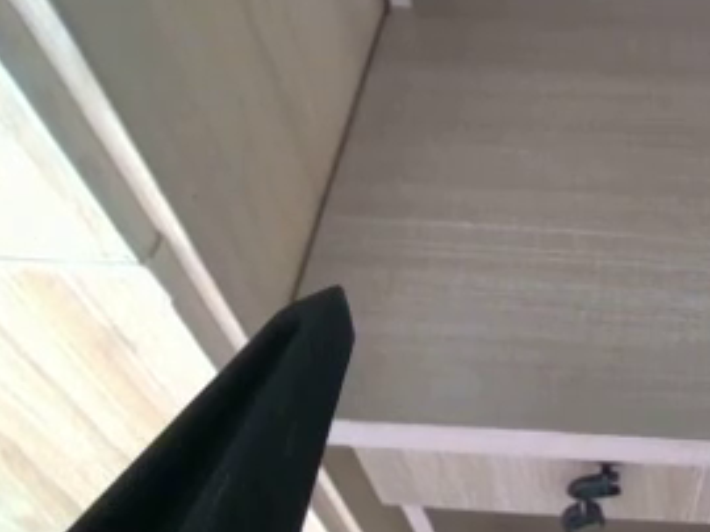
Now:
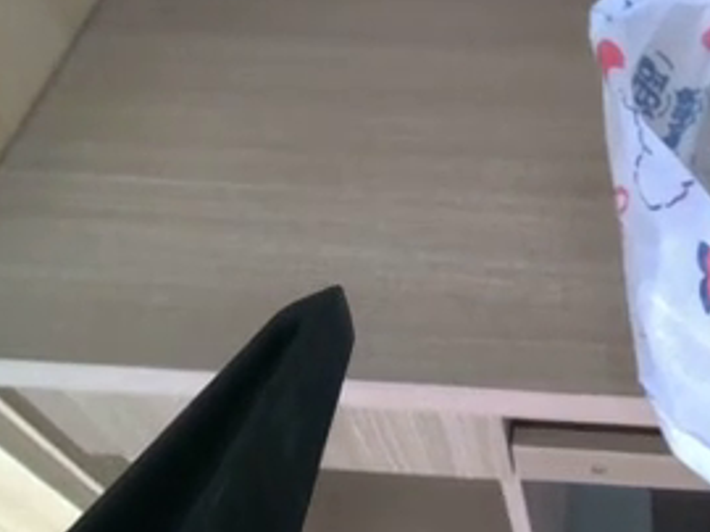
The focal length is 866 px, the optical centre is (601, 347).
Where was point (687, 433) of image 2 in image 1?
out of view
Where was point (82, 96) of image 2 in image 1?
[387, 134]
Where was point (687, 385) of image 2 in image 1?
out of view
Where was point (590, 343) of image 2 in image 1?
out of view
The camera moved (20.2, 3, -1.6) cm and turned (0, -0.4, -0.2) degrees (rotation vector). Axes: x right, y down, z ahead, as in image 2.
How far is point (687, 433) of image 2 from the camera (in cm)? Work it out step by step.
Same point in image 1: out of view, so can't triangulate
Estimated depth ≈ 37.9 cm
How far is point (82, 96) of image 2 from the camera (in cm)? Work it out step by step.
Same point in image 1: (387, 134)
Lens distortion: small
Without the rotation = (387, 134) rotated by (0, 0.4, 0.2) degrees = (394, 134)
Disparity in x = 394 − 82 = 312 px
Pixels from centre = 394 − 601 = -207 px
Depth = (focal length × move right − pixels from centre × move ahead) / disparity = (866 × 20.2 − (-207) × (-1.6)) / 312 = (17493.2 − 331.2) / 312 = 17162 / 312 = 55.0 cm
